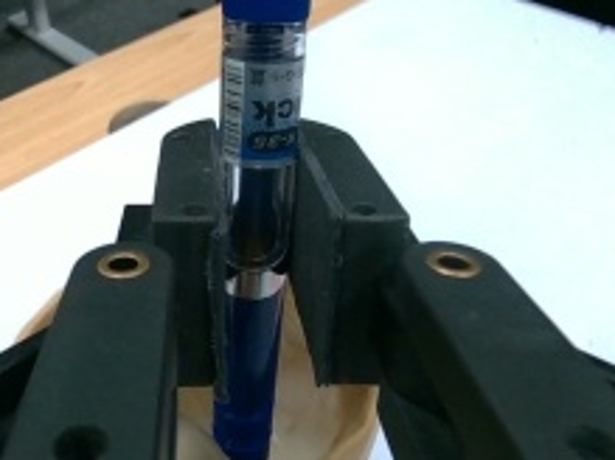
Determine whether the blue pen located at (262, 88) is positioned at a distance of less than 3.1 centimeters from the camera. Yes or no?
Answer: no
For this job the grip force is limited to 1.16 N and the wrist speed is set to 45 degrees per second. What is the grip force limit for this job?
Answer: The grip force limit is 1.16 N.
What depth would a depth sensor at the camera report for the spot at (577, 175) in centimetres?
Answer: roughly 29.6 centimeters
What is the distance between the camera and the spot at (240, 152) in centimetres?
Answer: roughly 8.2 centimeters
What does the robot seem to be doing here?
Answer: Putting a pen into or taking it out of a round container
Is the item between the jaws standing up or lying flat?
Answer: Upright
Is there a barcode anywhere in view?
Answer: Yes, there is a barcode on the label.
